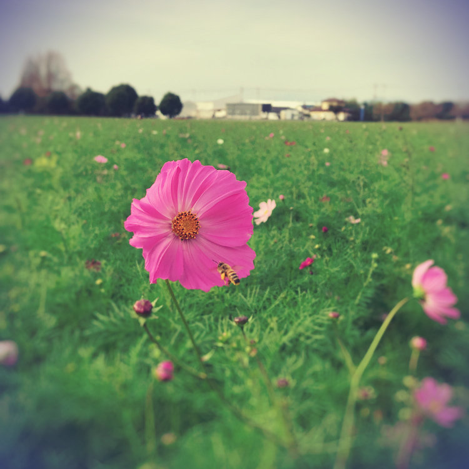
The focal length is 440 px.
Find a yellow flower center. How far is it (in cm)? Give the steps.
Pixel: (186, 225)
Opposite edges: (181, 212), (191, 239)
Span in pixels = sqrt((191 - 181)^2 + (239 - 212)^2) = 29 px
Physical span ≈ 1.6 cm
Distance = focal length * physical span / span in pixels = 440 * 1.6 / 29 = 24.3 cm
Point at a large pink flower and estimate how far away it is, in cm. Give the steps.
Pixel: (192, 224)
Opposite edges: (164, 164), (221, 286)
Span in pixels = sqrt((221 - 164)^2 + (286 - 164)^2) = 135 px
Physical span ≈ 7.6 cm
Distance = focal length * physical span / span in pixels = 440 * 7.6 / 135 = 24.8 cm
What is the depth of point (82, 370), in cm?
28.6
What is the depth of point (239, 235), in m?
0.25
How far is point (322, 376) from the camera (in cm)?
28.6
